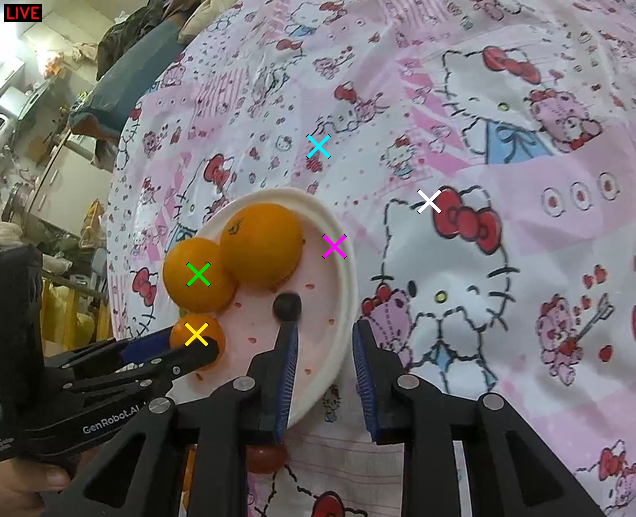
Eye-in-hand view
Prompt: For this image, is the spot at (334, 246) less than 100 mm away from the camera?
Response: no

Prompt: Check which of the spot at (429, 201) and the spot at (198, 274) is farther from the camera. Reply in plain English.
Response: For the spot at (429, 201) versus the spot at (198, 274), the deeper object is the spot at (198, 274).

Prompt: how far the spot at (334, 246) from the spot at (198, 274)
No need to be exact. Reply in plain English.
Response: The spot at (334, 246) and the spot at (198, 274) are 109 mm apart.

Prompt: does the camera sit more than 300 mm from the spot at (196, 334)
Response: no

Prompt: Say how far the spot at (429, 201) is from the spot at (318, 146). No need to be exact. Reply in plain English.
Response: distance from the spot at (429, 201) to the spot at (318, 146) is roughly 118 mm

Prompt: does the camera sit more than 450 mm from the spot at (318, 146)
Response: no

